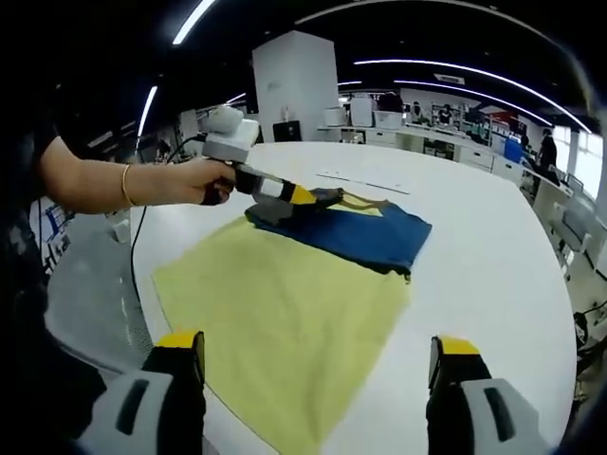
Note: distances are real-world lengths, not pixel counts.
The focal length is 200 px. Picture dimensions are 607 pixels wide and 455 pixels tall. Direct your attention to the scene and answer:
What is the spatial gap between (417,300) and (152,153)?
671.9 centimetres

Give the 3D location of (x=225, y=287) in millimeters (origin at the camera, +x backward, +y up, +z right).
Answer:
(-254, -60, -122)

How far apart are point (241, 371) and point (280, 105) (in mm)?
3204

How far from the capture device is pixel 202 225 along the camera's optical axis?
41.6 centimetres

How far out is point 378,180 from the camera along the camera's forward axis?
529 millimetres

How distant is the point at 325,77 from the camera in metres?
2.376

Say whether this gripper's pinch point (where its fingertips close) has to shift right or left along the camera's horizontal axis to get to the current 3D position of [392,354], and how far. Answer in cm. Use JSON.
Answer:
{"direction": "right", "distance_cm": 6.5}

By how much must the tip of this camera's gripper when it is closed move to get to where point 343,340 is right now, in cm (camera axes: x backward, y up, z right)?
(-5.4, -4.1, 1.9)

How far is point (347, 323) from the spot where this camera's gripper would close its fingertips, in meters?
0.080

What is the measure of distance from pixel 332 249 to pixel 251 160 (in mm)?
854

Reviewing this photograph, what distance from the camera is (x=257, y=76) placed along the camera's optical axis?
2317 millimetres

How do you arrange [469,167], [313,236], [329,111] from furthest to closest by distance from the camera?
[329,111]
[469,167]
[313,236]

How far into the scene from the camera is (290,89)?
7.378ft

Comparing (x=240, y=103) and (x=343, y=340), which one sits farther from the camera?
(x=240, y=103)

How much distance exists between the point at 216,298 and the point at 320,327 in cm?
14.4

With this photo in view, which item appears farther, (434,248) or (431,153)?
(431,153)

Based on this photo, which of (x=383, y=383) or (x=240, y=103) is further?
(x=240, y=103)

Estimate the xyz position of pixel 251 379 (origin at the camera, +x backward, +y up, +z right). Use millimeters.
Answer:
(-153, -129, -59)

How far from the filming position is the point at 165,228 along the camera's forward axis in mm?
432

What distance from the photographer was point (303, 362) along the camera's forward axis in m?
0.167

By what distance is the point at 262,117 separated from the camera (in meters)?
2.711

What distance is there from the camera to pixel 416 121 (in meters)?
3.856

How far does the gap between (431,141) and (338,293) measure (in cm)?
496.6

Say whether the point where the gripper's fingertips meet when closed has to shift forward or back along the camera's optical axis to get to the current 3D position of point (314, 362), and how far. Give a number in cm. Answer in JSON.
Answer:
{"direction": "forward", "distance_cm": 3.8}

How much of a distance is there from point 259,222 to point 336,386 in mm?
314

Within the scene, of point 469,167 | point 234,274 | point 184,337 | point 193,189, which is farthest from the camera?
point 469,167

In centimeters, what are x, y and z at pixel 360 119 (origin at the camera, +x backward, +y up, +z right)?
(-206.1, 152.4, 58.3)
